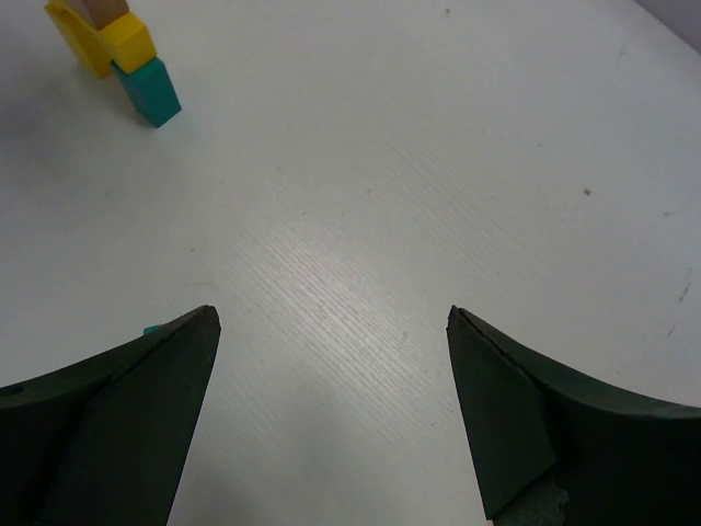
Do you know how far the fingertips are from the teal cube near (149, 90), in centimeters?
approx. 23.9 cm
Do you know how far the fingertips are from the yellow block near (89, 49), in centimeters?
approx. 29.4 cm
